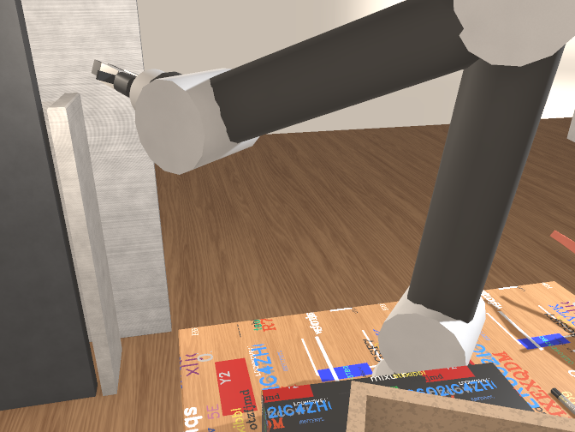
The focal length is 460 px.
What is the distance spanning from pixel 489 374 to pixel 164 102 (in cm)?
37.8

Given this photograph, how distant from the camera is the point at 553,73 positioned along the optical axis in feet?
1.25

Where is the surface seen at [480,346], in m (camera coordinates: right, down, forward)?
(0.276, 0.188, 0.681)

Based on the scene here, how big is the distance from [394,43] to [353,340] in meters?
0.44

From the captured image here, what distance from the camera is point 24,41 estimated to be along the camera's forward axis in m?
1.06

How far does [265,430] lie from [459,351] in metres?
0.21

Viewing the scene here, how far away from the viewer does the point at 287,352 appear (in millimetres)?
658

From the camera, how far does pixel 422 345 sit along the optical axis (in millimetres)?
486

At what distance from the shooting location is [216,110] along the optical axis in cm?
43.0

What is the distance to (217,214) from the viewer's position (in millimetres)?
2859

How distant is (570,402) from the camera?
0.58 m

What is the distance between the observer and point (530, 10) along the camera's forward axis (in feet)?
1.12

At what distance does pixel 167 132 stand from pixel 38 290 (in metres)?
1.09

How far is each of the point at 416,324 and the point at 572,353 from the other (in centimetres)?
34.0

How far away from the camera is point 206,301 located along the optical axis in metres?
2.02

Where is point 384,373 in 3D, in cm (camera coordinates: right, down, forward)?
(11.9, 19.3, 57.7)

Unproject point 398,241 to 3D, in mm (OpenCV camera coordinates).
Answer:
(604, 138, 2573)
